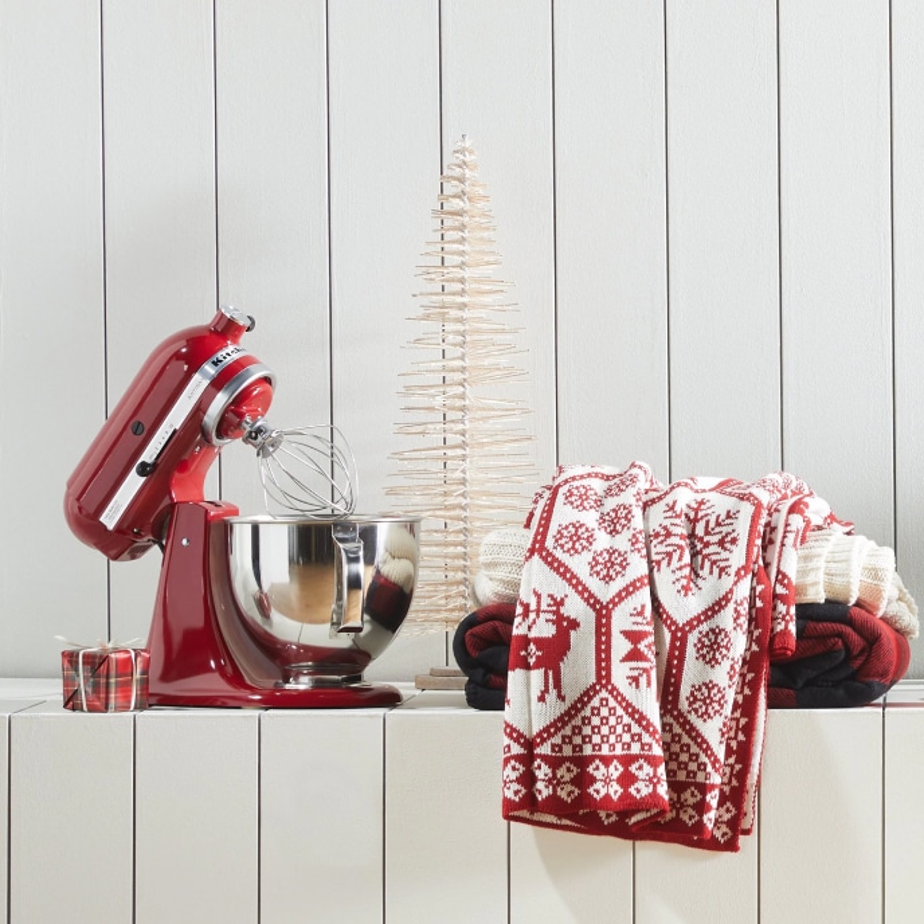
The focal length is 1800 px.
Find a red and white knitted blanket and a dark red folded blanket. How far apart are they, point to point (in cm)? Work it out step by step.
Red and white knitted blanket: at (649, 650), depth ≈ 191.4 cm
Dark red folded blanket: at (799, 680), depth ≈ 195.7 cm
Offset in the image plane ≈ 17.2 cm
Depth offset = 195.7 - 191.4 = 4.3 cm
Total distance = √(offset in the image plane² + depth offset²) = √(17.2² + 4.3²) = 17.7 cm
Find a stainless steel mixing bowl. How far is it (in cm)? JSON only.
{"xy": [313, 594], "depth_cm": 206.0}
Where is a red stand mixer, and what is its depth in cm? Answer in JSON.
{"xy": [231, 560], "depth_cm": 209.7}
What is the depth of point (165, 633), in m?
2.133
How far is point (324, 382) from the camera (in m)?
2.492
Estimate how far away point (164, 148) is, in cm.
252.2
